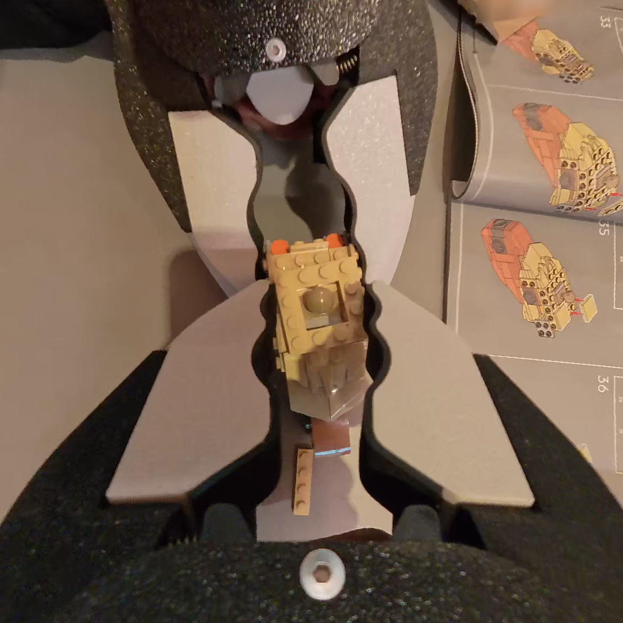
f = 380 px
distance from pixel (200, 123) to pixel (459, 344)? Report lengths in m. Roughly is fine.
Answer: 0.11
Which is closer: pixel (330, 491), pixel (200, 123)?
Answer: pixel (200, 123)
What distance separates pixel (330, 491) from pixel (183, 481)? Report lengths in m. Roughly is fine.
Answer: 0.15
